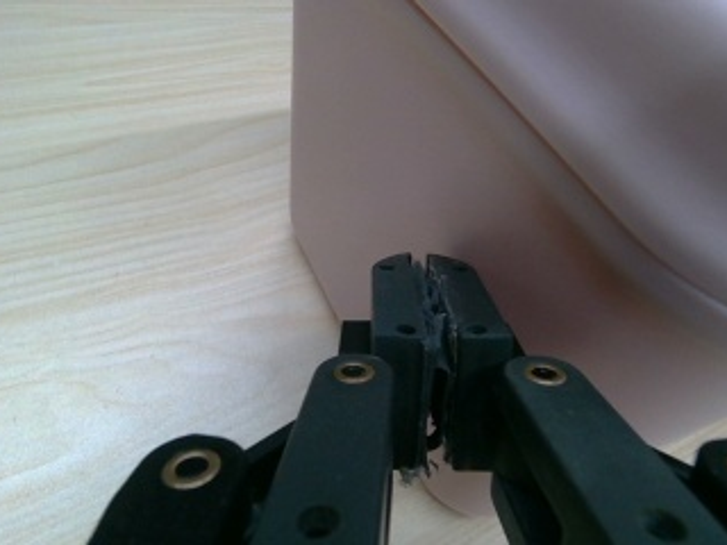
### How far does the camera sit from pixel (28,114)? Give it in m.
0.238 m

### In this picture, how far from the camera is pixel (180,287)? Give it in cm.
19.3 cm

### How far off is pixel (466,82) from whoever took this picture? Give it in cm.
8.1 cm

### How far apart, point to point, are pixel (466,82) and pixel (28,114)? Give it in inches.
9.5 in

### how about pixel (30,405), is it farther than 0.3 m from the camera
no

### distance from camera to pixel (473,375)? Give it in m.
0.079 m

